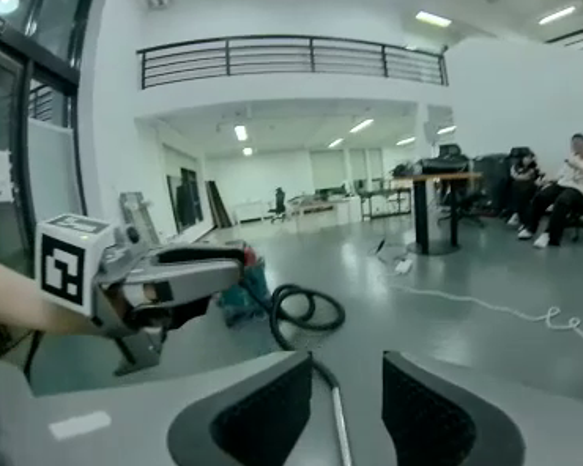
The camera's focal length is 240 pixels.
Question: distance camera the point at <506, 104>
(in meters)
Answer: Somewhere near 2.671 m.

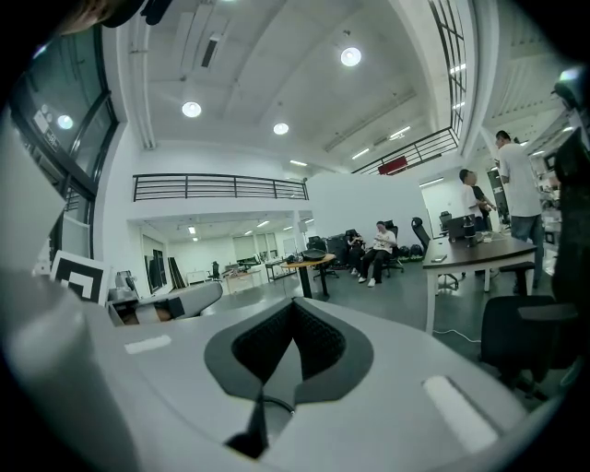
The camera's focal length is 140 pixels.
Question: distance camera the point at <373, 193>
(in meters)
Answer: Somewhere near 3.684 m.

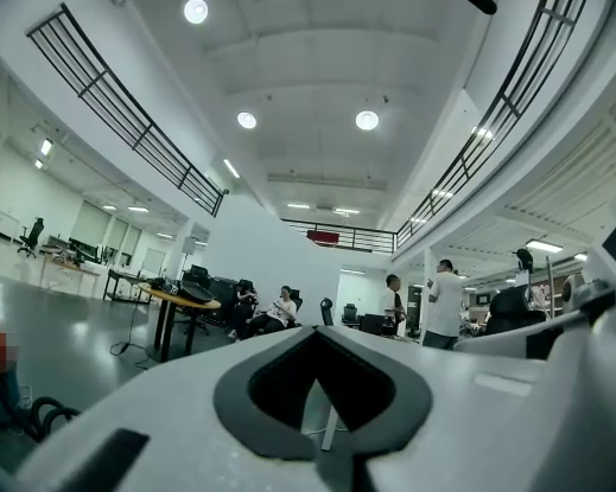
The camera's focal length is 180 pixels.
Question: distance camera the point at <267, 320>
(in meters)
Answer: Somewhere near 2.855 m.

